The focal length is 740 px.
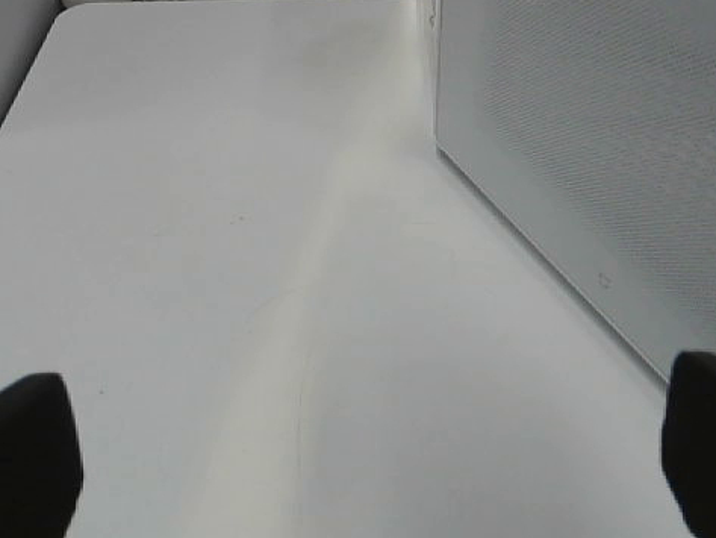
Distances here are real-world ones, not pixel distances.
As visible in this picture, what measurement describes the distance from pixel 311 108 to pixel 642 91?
12.29 inches

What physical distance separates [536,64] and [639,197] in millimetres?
90

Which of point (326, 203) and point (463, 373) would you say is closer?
point (463, 373)

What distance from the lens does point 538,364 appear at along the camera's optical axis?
425 mm

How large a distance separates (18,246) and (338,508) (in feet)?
0.950

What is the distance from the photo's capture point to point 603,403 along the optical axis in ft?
1.333

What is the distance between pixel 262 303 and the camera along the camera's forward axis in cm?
46.5

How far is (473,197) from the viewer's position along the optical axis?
0.516 metres

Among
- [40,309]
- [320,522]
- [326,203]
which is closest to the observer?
[320,522]

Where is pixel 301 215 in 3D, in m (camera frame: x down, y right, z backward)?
(-0.036, -0.038, -0.513)

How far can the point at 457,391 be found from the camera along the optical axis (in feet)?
1.365

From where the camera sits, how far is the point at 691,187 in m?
0.328

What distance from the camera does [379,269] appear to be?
18.86 inches

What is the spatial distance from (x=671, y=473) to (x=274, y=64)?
566 mm

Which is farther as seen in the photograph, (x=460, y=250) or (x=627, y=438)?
(x=460, y=250)

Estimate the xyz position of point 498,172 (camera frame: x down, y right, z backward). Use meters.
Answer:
(-0.062, 0.090, -0.477)

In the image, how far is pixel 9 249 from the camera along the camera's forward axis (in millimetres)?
509

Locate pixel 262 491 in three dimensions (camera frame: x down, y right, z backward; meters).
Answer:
(0.114, -0.049, -0.385)

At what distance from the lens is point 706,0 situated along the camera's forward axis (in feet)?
0.920

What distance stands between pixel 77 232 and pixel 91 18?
27.9 centimetres

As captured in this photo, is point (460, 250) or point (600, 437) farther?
point (460, 250)

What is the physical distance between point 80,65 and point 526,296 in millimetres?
434

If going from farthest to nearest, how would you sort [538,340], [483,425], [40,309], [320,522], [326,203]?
[326,203]
[40,309]
[538,340]
[483,425]
[320,522]
